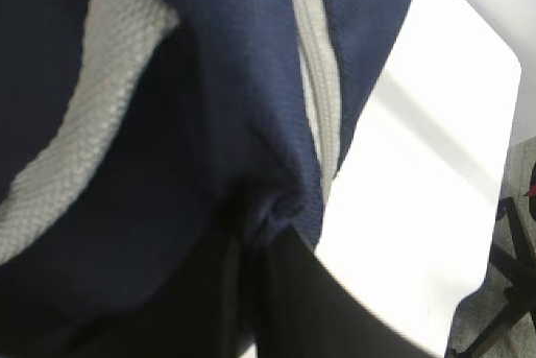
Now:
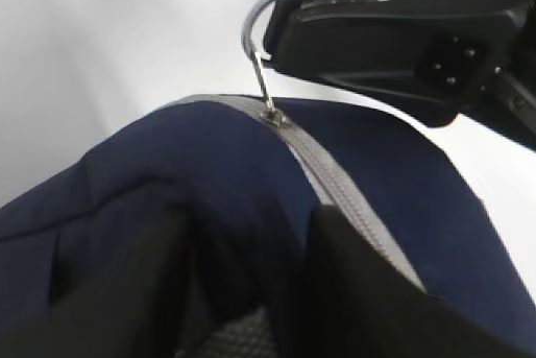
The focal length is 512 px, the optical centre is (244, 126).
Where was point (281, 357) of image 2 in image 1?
moved
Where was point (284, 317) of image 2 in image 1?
moved
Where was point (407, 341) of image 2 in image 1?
on the gripper
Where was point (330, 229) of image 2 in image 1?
on the gripper
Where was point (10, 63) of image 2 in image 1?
out of view
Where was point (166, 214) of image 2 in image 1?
on the gripper
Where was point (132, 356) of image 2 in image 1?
on the gripper
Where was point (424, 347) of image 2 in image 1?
on the gripper
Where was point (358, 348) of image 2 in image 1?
on the gripper
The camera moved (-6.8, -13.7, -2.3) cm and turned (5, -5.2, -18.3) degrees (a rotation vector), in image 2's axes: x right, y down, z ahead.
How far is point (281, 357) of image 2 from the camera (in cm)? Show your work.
In image 1: it moved, so can't triangulate
Depth ~ 9.8 cm
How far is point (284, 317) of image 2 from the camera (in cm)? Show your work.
In image 1: it moved, so can't triangulate
Depth ~ 10.1 cm
